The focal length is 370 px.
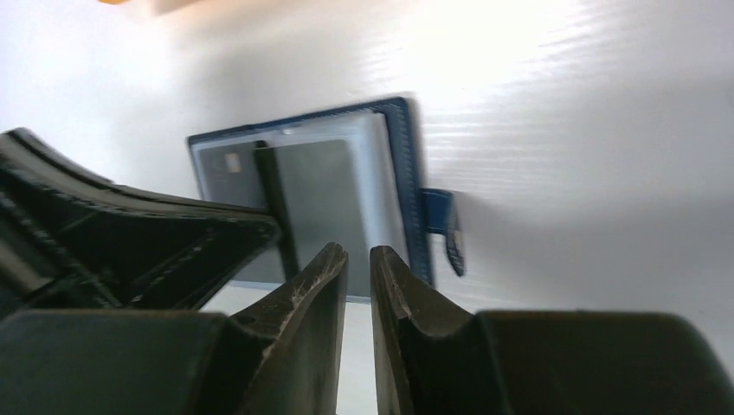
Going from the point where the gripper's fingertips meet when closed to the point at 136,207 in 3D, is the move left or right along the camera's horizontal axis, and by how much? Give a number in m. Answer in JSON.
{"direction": "left", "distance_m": 0.095}

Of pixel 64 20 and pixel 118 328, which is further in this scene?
pixel 64 20

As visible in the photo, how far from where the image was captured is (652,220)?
0.433 ft

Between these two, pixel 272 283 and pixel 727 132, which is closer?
pixel 727 132

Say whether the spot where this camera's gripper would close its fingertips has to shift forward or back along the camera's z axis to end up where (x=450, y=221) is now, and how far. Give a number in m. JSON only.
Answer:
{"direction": "forward", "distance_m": 0.021}

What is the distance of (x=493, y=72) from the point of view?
0.146 meters

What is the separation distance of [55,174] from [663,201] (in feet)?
0.751

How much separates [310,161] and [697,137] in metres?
0.149

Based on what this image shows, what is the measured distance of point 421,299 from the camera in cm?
8.6

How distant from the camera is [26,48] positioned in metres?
0.334

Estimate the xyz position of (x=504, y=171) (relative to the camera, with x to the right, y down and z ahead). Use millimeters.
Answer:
(58, -14, 154)

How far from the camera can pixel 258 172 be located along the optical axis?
202 mm

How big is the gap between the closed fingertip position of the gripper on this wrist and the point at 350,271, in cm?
5.2

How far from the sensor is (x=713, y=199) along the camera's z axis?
0.400ft

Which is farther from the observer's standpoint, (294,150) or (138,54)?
(138,54)

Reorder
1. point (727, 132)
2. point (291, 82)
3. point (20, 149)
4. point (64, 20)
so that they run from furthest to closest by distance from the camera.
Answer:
point (64, 20) → point (291, 82) → point (20, 149) → point (727, 132)

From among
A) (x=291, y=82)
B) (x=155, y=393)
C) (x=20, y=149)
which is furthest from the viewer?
(x=291, y=82)

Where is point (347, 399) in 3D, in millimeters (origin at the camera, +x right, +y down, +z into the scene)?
(-11, 125, 240)

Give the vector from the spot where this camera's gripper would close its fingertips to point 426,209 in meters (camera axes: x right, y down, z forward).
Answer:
(0.032, -0.017, 0.025)

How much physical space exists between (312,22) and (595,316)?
7.23 inches

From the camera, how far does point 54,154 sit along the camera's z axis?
169mm

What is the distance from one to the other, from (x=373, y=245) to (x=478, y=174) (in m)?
0.063

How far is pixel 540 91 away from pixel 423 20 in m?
0.056

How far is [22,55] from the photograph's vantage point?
0.341 metres

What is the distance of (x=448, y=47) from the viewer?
0.499 ft

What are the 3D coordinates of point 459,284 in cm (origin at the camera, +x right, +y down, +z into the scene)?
(4.5, 3.7, 17.7)
